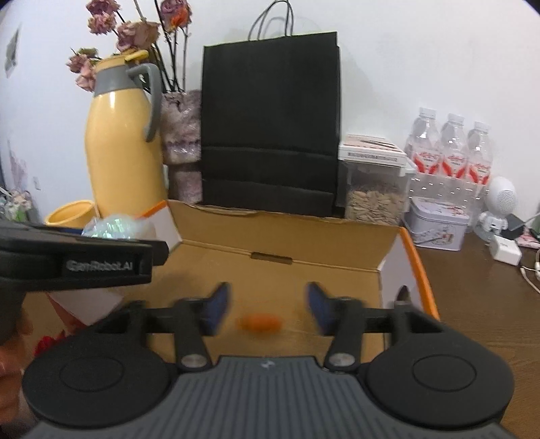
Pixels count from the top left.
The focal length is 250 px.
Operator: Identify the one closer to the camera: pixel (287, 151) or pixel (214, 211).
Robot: Pixel (214, 211) is nearer.
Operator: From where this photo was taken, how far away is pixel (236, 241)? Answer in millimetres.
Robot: Estimated at 352 millimetres.
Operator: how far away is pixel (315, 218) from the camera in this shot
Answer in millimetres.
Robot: Somewhere near 300 millimetres.
